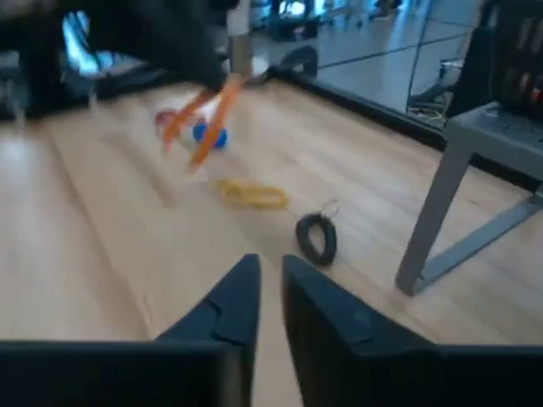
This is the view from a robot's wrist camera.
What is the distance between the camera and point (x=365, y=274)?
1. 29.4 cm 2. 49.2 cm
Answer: 1
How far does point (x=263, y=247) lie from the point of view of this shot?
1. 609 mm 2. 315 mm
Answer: 2
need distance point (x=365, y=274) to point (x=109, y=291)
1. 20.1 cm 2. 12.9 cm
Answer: 1
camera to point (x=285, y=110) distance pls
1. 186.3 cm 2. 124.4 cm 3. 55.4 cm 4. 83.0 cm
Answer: 3
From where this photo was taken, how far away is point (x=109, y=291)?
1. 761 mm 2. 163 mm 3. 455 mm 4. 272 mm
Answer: 4
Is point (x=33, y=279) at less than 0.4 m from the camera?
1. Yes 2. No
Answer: 1
